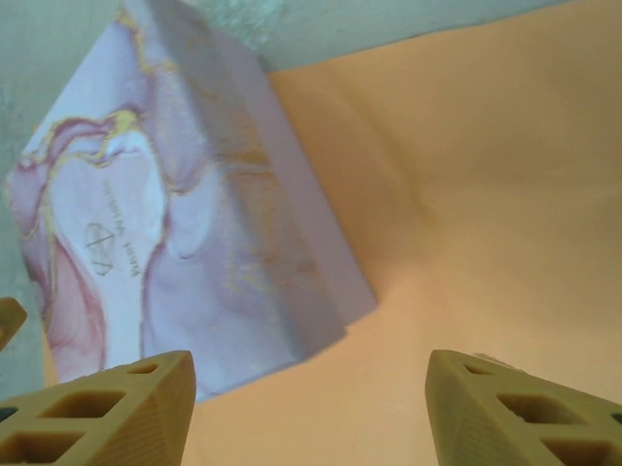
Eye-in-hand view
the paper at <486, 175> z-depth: 5.8 inches
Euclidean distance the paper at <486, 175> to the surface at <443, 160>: 0.7 inches
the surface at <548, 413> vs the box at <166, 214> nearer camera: The surface at <548, 413>
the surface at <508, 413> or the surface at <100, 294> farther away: The surface at <100, 294>
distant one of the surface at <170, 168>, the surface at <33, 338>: The surface at <33, 338>
